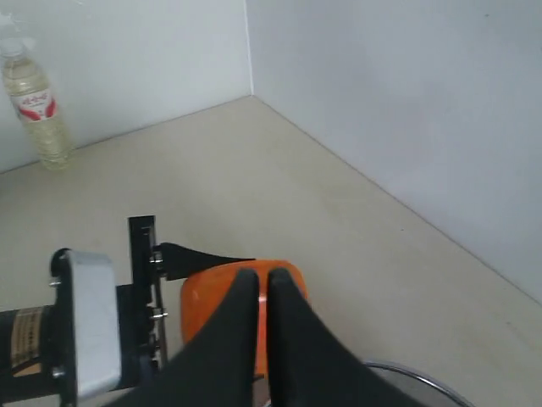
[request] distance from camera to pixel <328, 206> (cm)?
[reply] 66.3cm
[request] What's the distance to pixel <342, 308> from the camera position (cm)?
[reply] 50.8cm
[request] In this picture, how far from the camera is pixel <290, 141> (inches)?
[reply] 32.8in
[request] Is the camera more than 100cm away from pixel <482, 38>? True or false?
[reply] false
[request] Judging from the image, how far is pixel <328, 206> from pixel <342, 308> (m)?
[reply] 0.194m
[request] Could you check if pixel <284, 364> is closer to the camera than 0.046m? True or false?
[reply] false
